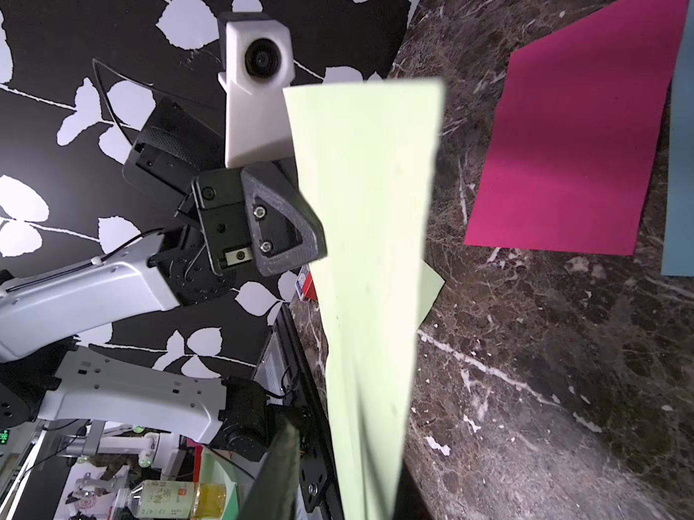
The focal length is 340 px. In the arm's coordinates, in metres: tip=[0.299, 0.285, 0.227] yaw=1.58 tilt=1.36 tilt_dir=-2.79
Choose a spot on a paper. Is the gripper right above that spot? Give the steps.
Paper: at (586, 86)
Where the gripper would land: (670, 496)
Error right in the picture ≈ 0.088 m (measured in the arm's xy plane; from this camera angle, the point appears left of the landing spot)
Error up in the picture ≈ 0.263 m
Picture right, in the arm's axes = (cos(yaw), sin(yaw)) = (cos(1.58), sin(1.58)) = (-0.009, 1.000)
Picture up, in the arm's axes = (-sin(yaw), cos(yaw)) = (-1.000, -0.009)
Move = error right * picture right + error up * picture up = 0.088 * (-0.009, 1.000) + 0.263 * (-1.000, -0.009) = (-0.264, 0.086) m
New position = tip + move = (0.299, 0.285) + (-0.264, 0.086) = (0.035, 0.371) m
Length of the move = sqrt((-0.264)^2 + 0.086^2) = 0.278 m
Lined up (within 0.02 m)? 0.278 >= 0.02, so no
